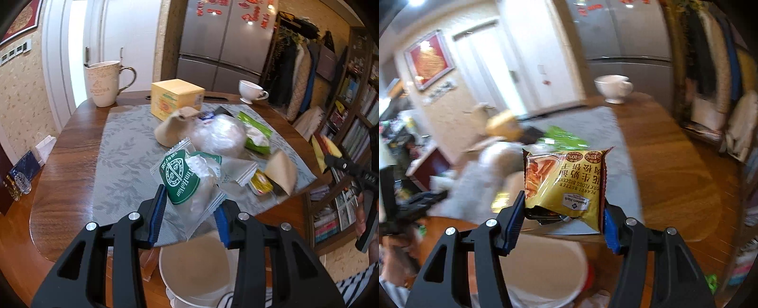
- Which of the green-and-white wrapper at 187,180 and the spot at pixel 199,235 is the camera farther from?
- the spot at pixel 199,235
- how far away is the spot at pixel 279,68 from the camera in this shot
- 37.2 in
- Estimate the camera's range to the spot at pixel 215,71.
- 38.9 in
- From where this photo was taken, how far away is the spot at pixel 275,141?
- 12.2 in
- What distance is the spot at pixel 183,115 from the camera at?
- 7.6 in
- Which is nearer to the camera, would you say: the spot at pixel 93,50 or the spot at pixel 144,179?
- the spot at pixel 144,179
- Please determine how far apart the spot at pixel 215,71 and the green-and-white wrapper at 187,180 are.
- 44.4 in
